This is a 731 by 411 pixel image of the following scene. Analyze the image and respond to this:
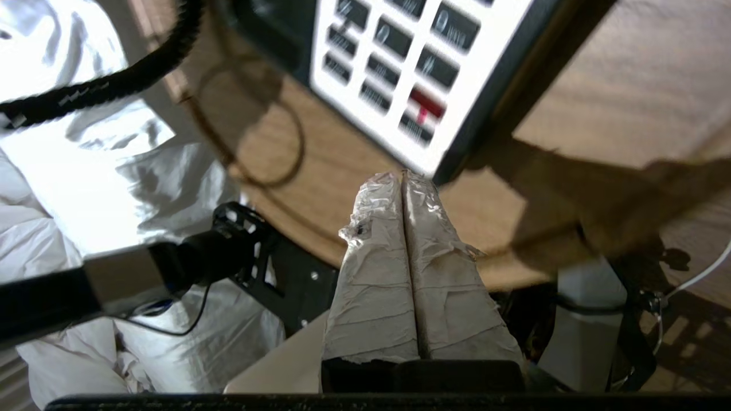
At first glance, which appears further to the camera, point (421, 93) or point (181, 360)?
point (181, 360)

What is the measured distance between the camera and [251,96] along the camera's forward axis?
0.834ft

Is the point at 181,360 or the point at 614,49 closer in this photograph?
the point at 614,49

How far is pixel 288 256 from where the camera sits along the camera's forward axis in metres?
0.588

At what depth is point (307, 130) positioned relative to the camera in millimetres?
235

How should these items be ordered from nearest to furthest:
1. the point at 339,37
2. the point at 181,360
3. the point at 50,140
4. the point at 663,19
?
the point at 663,19 → the point at 339,37 → the point at 50,140 → the point at 181,360

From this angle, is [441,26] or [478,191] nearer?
[441,26]

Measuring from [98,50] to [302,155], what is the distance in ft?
1.495

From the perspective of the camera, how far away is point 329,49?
5.93 inches

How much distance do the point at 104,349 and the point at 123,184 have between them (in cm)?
84.9

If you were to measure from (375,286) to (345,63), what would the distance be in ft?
0.329

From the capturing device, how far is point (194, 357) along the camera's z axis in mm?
916

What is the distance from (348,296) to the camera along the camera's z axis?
0.083 metres

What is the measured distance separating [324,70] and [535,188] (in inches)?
4.13

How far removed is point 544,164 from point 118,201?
28.74 inches

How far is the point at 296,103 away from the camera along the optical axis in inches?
9.00

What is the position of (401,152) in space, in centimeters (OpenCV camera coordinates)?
(1.5, -2.2, 15.4)

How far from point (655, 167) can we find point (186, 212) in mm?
768

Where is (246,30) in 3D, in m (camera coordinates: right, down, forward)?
(-0.061, -0.089, 0.188)

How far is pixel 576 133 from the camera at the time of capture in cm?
14.0

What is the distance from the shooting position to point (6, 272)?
1011 mm

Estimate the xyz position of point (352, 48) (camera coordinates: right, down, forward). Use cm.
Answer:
(-0.5, -6.1, 14.2)

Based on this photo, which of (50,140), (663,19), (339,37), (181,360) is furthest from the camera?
(181,360)
